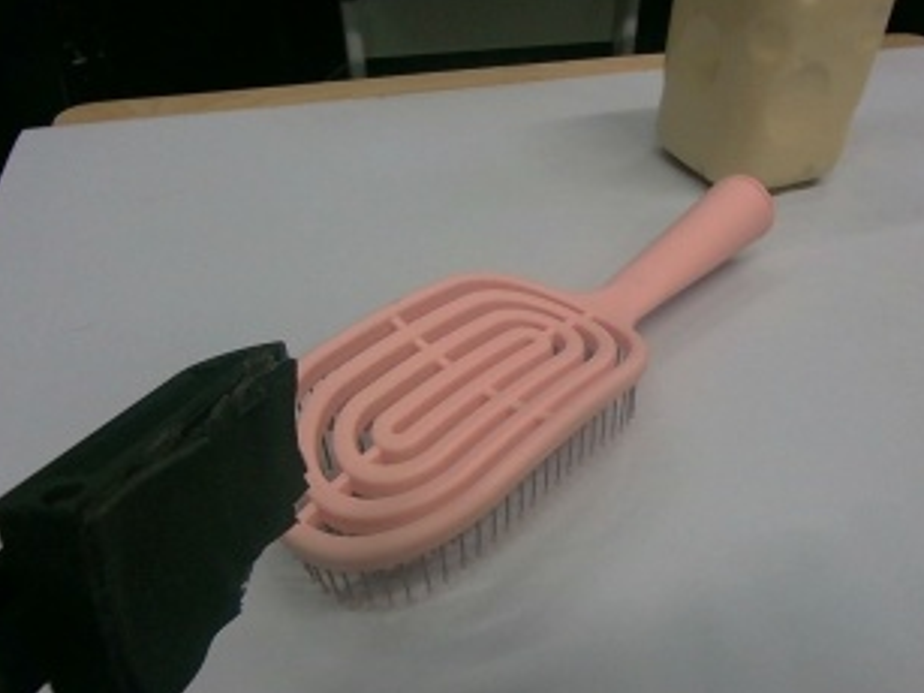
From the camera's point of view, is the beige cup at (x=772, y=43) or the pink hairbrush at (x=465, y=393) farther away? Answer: The beige cup.
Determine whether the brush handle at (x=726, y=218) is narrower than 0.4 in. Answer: Nope.
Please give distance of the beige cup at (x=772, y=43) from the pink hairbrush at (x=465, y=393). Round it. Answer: 9 in.
